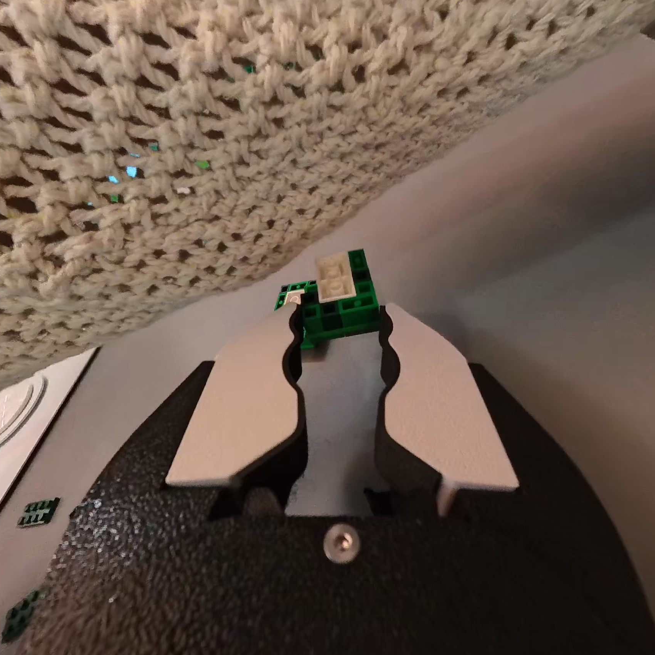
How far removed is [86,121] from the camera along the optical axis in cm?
6.9

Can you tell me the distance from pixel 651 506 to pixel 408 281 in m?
0.151

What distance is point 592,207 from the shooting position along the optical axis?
0.175 m

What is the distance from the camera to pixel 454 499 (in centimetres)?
6.1

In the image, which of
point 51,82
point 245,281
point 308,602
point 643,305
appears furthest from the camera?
point 643,305

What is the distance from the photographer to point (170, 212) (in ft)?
0.284

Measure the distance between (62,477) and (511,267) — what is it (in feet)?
1.164

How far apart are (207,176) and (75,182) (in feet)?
0.095

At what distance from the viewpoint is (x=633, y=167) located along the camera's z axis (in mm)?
177

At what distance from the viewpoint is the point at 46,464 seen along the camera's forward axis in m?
0.269

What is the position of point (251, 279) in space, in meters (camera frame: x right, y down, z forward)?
(-0.027, -0.018, 0.114)

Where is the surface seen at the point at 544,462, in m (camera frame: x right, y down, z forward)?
(0.047, 0.029, 0.064)

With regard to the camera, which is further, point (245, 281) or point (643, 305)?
point (643, 305)

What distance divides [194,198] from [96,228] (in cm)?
2.6

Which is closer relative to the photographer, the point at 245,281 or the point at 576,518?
the point at 576,518

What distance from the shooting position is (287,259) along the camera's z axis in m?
0.202

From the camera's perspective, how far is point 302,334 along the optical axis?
126 mm

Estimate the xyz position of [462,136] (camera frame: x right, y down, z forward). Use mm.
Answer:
(48, -67, 107)

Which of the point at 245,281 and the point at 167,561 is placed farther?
the point at 245,281

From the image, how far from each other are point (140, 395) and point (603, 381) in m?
0.309

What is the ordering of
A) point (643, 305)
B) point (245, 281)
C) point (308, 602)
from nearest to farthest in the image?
point (308, 602), point (245, 281), point (643, 305)

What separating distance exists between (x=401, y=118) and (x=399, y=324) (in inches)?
2.49

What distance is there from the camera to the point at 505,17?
0.079 m
